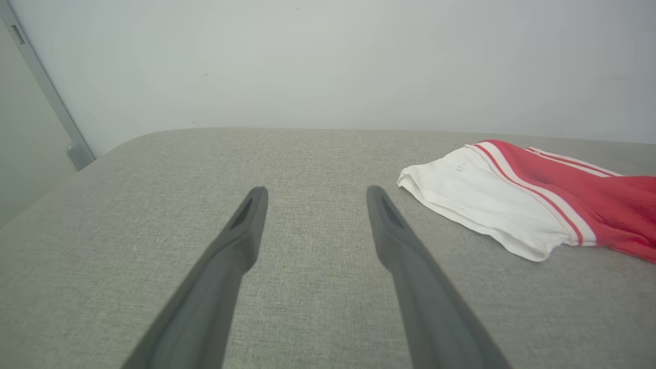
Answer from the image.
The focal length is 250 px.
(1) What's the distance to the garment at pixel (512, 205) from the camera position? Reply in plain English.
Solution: The garment at pixel (512, 205) sits 221 mm from the camera.
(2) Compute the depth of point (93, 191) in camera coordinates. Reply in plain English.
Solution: In camera coordinates, point (93, 191) has a depth of 279 mm.
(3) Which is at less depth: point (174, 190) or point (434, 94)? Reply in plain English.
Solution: Depth-wise, of point (174, 190) and point (434, 94), the nearer is point (174, 190).
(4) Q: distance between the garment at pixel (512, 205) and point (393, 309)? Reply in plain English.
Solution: The 3D distance between the garment at pixel (512, 205) and point (393, 309) comes to 151 mm.
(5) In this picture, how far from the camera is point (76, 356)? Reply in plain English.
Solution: The estimated depth of point (76, 356) from the camera is 144 mm.
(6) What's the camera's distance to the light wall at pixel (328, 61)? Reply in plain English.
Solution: From the lens, the light wall at pixel (328, 61) is about 492 mm away.
